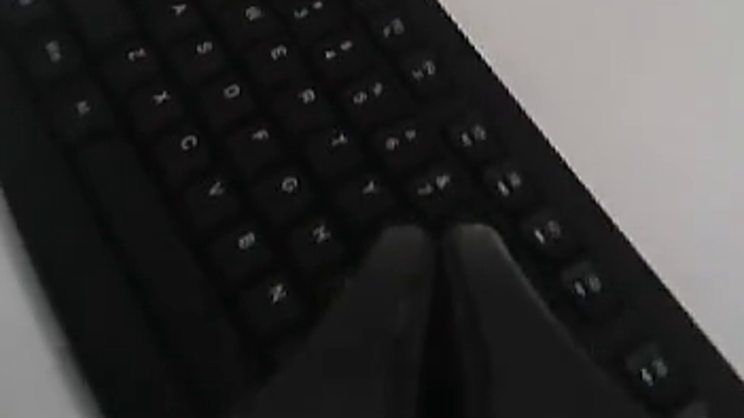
Measure how far the keyboard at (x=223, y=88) is from the gripper's fingertips. Answer in mm. Just the number.
214

